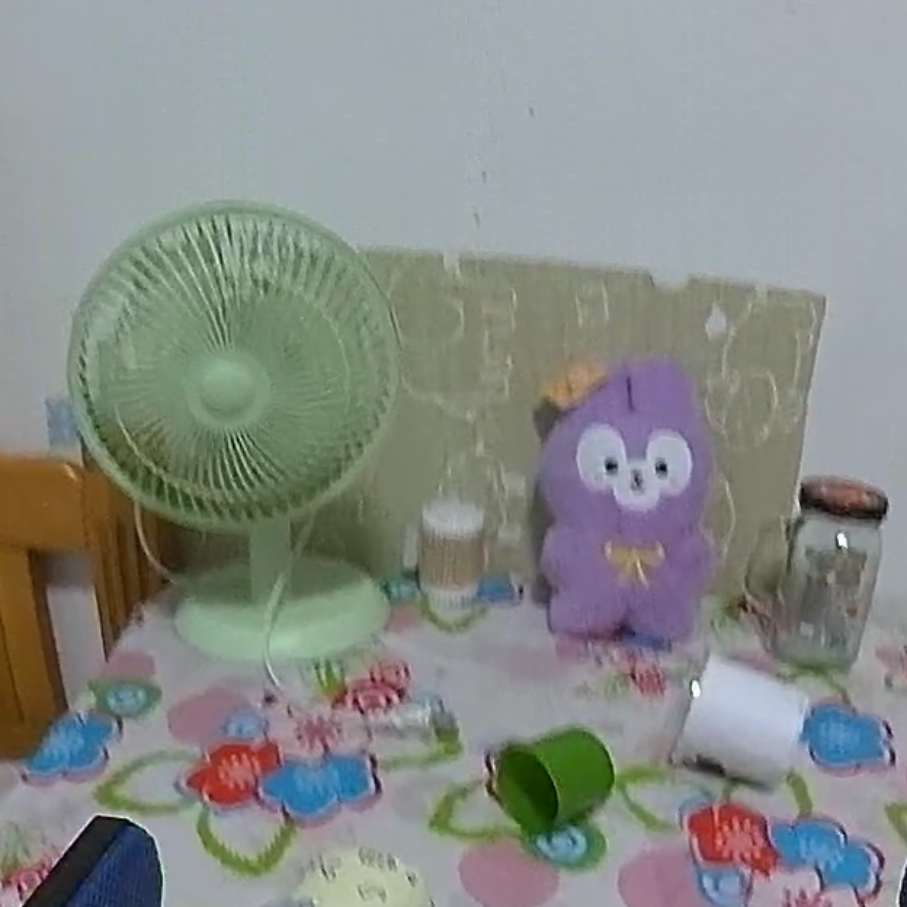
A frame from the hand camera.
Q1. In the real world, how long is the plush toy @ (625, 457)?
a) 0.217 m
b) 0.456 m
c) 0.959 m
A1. a) 0.217 m

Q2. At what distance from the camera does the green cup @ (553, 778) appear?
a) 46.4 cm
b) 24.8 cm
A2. a) 46.4 cm

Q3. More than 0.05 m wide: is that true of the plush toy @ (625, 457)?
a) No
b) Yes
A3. b) Yes

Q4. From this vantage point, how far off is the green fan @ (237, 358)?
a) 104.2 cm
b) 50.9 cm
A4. b) 50.9 cm

